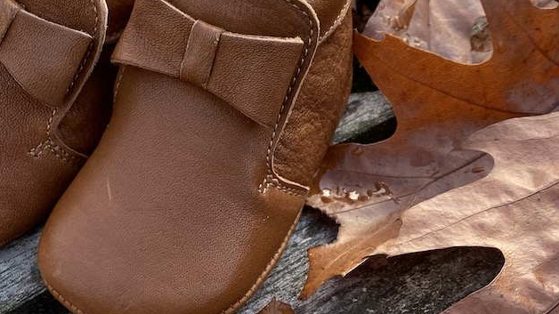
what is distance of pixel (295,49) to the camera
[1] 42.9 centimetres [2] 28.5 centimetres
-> 2
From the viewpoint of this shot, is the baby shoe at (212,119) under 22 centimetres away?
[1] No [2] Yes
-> 1
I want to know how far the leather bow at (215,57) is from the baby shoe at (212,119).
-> 1.5 centimetres
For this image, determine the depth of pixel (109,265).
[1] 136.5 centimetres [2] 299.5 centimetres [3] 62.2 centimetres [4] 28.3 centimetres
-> 4
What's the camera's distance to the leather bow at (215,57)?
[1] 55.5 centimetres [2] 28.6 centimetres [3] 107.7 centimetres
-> 2
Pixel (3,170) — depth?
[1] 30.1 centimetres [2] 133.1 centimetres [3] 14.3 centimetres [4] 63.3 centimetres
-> 1
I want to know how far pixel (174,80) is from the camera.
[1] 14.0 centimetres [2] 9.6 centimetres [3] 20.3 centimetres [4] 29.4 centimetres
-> 4
